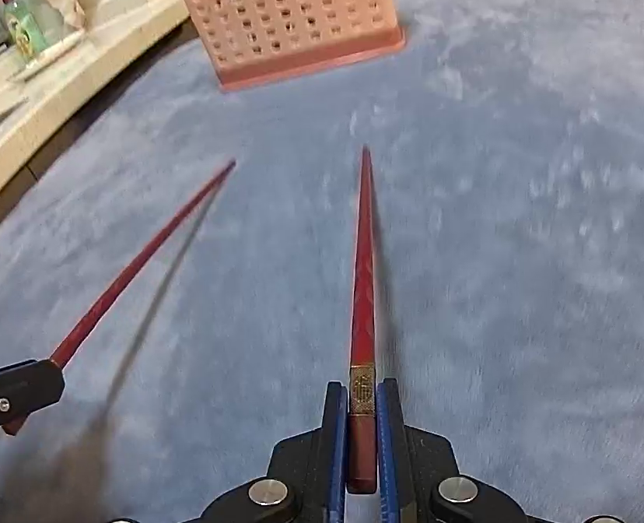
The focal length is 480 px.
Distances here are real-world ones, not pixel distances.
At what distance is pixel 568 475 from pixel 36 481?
24.6 cm

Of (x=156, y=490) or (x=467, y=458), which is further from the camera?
(x=156, y=490)

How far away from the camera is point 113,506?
18.1 centimetres

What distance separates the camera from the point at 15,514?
189 mm

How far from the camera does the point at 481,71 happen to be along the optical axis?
337mm

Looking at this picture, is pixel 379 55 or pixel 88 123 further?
pixel 88 123

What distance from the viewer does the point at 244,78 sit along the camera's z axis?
1.449ft

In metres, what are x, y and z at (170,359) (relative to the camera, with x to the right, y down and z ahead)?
(-0.076, 0.048, 0.230)

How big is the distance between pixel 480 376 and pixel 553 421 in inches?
1.35

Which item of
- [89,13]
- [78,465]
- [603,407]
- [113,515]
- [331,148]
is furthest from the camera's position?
[89,13]

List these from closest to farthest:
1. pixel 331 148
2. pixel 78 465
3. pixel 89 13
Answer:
1. pixel 78 465
2. pixel 331 148
3. pixel 89 13

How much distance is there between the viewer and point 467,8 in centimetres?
45.0

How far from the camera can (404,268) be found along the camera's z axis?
0.225 metres

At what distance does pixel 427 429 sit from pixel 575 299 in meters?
0.084

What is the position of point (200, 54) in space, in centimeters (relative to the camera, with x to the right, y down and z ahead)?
(-16.6, -27.4, 58.9)

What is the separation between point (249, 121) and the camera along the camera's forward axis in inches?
15.18

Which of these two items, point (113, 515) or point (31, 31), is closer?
point (113, 515)

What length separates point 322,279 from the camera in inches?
9.34

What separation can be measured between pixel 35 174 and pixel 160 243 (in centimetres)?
37.3

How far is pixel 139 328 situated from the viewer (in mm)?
253

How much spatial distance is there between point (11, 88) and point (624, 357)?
44.52 inches

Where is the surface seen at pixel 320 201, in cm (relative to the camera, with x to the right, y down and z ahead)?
(-0.1, -3.5, 28.0)

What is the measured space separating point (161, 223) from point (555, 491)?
0.920 feet
